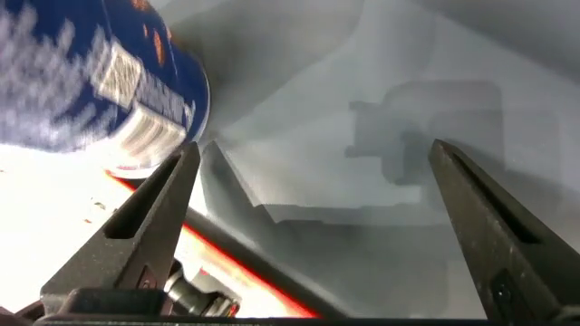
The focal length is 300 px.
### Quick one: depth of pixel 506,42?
0.130 m

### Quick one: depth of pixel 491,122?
0.128 m

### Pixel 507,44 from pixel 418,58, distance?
0.039 m

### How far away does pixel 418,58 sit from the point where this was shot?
0.133 m

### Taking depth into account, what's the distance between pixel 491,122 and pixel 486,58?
0.029 m

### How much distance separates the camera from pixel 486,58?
0.130 m

